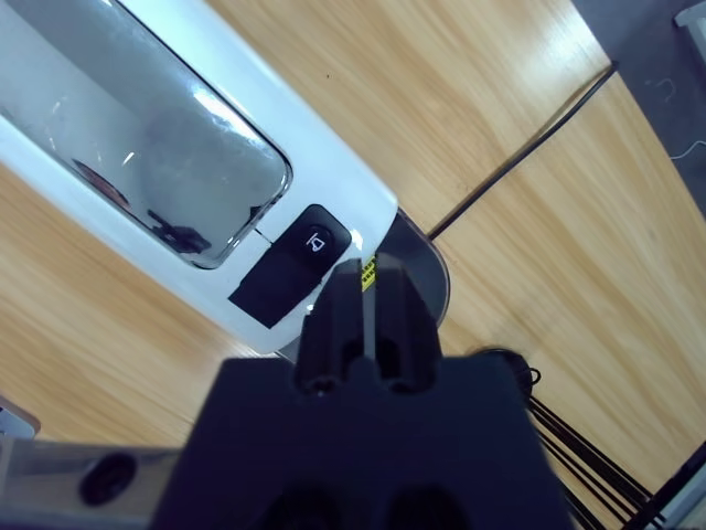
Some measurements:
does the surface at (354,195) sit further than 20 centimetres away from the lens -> no
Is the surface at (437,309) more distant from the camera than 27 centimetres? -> no
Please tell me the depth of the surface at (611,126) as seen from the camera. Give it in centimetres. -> approximately 36.6 centimetres
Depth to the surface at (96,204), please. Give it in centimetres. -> approximately 10.9 centimetres
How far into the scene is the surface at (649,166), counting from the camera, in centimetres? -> approximately 38.5 centimetres
